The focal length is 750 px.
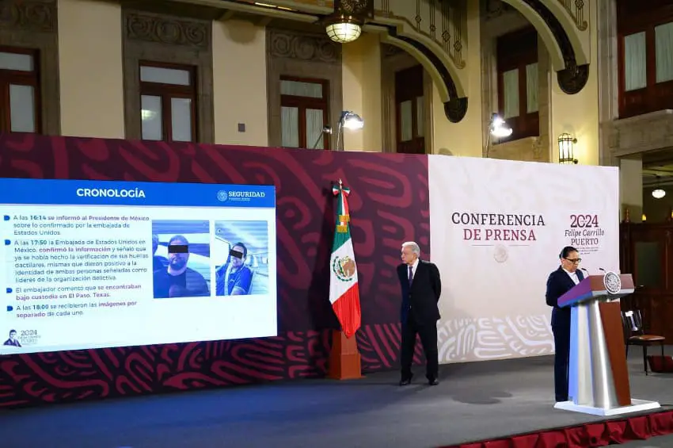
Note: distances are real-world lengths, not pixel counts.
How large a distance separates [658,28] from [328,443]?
345 inches

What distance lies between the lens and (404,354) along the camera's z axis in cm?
707

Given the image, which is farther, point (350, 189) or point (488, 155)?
point (488, 155)

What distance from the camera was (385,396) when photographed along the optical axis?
258 inches

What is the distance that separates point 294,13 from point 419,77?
3.04m

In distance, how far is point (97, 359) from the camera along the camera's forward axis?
668 centimetres

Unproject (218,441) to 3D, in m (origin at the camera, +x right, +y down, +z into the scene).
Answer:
(-0.78, 1.42, 4.96)

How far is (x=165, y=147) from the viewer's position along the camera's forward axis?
7.03 meters

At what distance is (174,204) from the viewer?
697cm

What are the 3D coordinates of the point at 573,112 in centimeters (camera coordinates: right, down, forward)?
(368, -173, 1172)

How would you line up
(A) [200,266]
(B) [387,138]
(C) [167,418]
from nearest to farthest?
(C) [167,418] → (A) [200,266] → (B) [387,138]

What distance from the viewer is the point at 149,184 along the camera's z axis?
687cm

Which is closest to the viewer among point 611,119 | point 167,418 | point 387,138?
point 167,418

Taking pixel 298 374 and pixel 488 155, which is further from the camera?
pixel 488 155

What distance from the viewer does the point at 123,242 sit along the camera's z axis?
22.1 feet

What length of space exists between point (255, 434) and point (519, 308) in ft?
15.7

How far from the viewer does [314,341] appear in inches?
304

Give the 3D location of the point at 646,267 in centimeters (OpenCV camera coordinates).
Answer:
(435, 61, 1059)

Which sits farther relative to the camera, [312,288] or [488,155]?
[488,155]

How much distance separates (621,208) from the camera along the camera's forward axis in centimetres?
1142

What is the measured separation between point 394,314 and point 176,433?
11.4 ft

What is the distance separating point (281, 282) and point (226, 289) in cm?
62

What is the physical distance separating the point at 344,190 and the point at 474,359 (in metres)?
2.61
